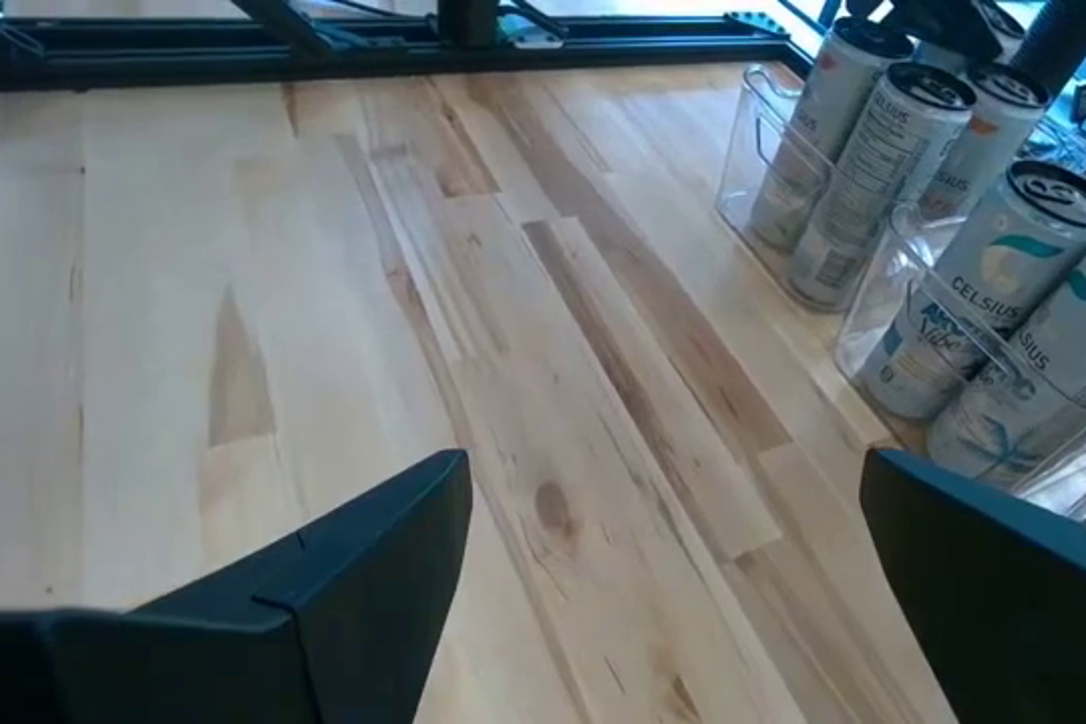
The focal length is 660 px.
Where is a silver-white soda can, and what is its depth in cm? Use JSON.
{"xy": [1010, 107], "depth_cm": 39.2}
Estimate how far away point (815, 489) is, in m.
0.373
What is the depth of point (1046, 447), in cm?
33.9
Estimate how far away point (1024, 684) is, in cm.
7.1
